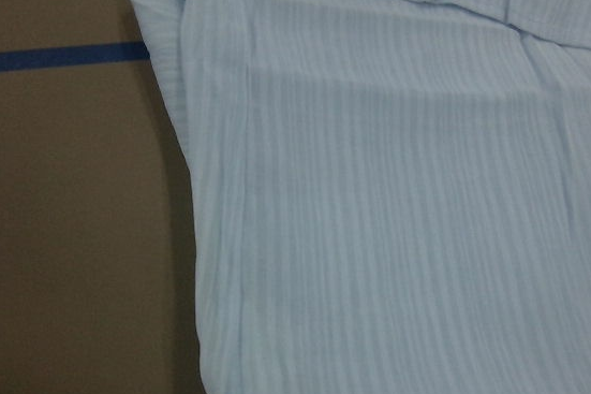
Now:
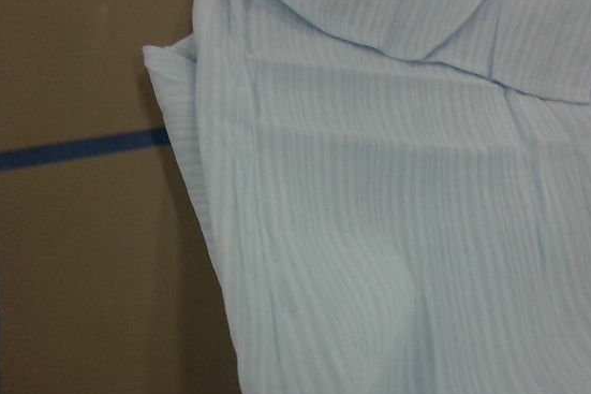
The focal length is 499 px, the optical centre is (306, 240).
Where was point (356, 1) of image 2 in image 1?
out of view
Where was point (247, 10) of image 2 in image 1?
out of view
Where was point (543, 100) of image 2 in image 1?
[562, 46]
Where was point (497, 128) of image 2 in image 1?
[513, 73]
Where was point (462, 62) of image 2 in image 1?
[476, 4]
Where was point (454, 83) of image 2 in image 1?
[467, 25]
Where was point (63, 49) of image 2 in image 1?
out of view
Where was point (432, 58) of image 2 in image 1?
out of view
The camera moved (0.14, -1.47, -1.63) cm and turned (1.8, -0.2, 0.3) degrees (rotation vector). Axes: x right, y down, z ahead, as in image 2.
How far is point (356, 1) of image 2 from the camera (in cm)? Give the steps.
Match in image 1: out of view, so can't triangulate
Depth ≈ 27.2 cm
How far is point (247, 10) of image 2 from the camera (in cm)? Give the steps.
Match in image 1: out of view, so can't triangulate
Depth ≈ 26.8 cm
